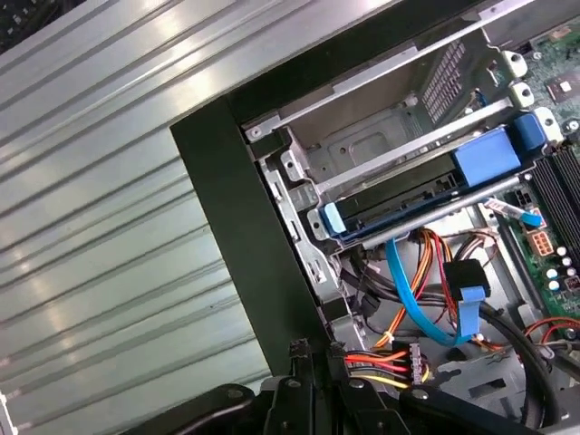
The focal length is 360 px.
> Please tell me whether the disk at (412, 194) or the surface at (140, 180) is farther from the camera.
the surface at (140, 180)
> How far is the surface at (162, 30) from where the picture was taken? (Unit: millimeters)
388 mm
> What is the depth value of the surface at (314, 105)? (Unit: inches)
7.3 in
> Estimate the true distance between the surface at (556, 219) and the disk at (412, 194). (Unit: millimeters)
190 mm
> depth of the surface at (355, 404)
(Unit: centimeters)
10.4 cm
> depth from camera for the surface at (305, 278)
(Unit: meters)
0.186 m
